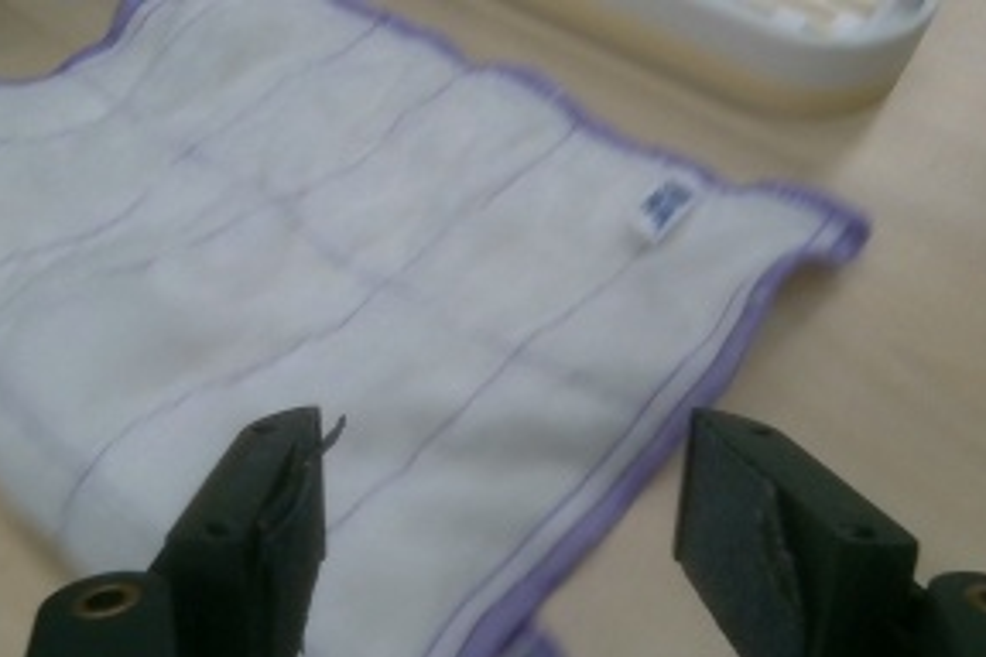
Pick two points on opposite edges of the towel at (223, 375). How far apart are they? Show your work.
Physical span ≈ 20.1 cm
Edges: (51, 542), (533, 75)
Span in pixels = √((533 - 51)² + (542 - 75)²) = 671 px
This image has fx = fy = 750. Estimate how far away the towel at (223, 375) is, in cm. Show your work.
Distance from the camera = focal length × physical span / span in pixels = 750 × 20.1 / 671 = 22.5 cm
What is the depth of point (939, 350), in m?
0.189
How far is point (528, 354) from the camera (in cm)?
19.6
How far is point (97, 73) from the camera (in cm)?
26.3
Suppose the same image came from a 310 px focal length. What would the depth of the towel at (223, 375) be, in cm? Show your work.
Distance from the camera = focal length × physical span / span in pixels = 310 × 20.1 / 671 = 9.3 cm
